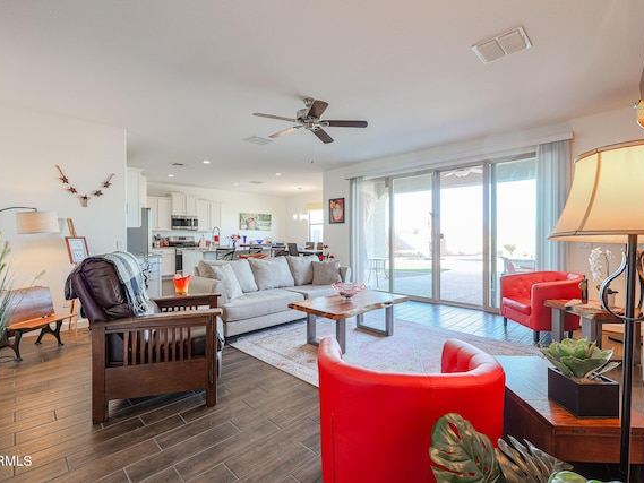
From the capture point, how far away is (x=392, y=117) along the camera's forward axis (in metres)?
3.88

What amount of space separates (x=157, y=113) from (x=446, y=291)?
5036mm

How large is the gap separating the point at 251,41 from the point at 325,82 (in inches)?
33.5

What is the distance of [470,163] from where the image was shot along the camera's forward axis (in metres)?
4.97

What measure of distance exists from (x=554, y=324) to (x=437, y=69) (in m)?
2.67

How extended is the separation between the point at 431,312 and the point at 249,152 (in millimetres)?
4000

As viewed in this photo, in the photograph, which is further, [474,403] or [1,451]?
[1,451]

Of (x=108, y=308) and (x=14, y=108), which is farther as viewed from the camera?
(x=14, y=108)

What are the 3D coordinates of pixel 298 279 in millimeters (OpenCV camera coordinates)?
(-373, 593, 4752)

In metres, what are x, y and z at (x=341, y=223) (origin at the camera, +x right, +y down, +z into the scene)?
(0.40, -0.39, 6.68)

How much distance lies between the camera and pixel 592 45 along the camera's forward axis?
8.01ft

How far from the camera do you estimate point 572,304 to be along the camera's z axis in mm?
2866

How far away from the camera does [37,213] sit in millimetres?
3183

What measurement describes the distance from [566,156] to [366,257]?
11.6 ft

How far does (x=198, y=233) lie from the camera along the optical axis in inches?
361

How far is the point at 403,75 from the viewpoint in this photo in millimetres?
2870

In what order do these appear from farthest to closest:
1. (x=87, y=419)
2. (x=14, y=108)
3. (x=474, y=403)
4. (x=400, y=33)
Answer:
(x=14, y=108)
(x=400, y=33)
(x=87, y=419)
(x=474, y=403)

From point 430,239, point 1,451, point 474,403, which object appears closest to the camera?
point 474,403

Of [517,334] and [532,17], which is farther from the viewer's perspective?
[517,334]

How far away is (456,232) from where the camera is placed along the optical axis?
5212 mm

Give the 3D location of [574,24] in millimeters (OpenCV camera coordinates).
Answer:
(1739, -1500, 2199)

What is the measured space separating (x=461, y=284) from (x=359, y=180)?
2.76 metres

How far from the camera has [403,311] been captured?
15.9 ft
